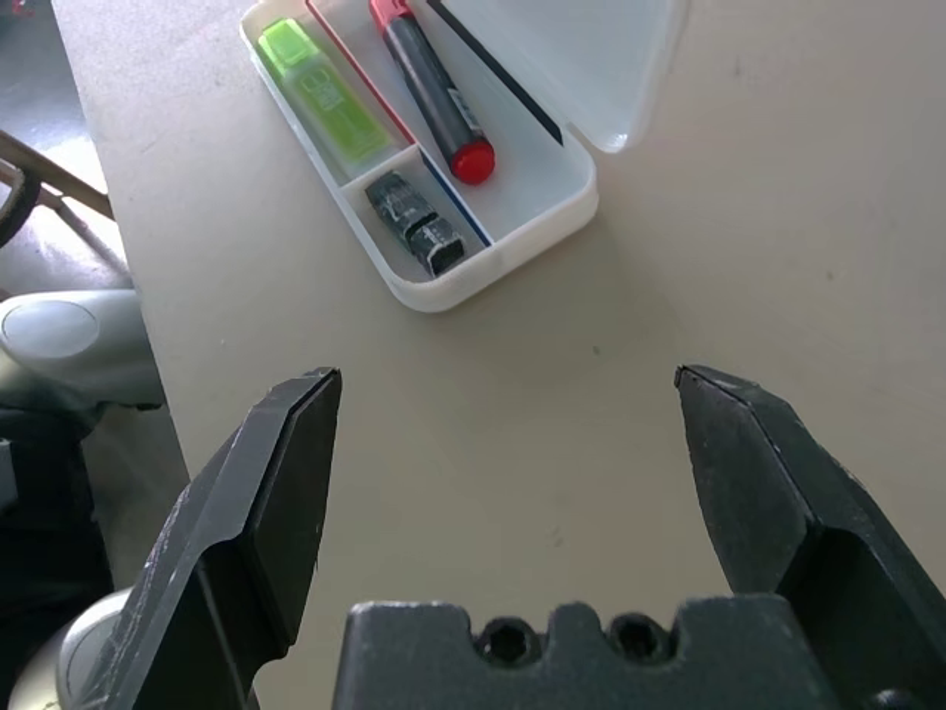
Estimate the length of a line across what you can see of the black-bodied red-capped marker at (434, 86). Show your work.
True size ≈ 1.7 cm
Endpoints: (414, 97), (450, 79)
Apparent size = √((450 − 414)² + (97 − 79)²) = 40 px
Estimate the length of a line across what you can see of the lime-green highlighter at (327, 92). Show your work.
True size ≈ 2.5 cm
Endpoints: (299, 115), (343, 80)
Apparent size = √((343 − 299)² + (115 − 80)²) = 56 px
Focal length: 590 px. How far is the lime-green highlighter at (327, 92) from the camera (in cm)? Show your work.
Distance from the camera = focal length × true size ÷ apparent size = 590 × 2.5 ÷ 56 = 26.3 cm
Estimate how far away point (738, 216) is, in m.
0.207
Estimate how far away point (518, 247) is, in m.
0.212
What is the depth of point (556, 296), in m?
0.210
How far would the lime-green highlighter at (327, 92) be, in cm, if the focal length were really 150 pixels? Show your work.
Distance from the camera = focal length × true size ÷ apparent size = 150 × 2.5 ÷ 56 = 6.7 cm
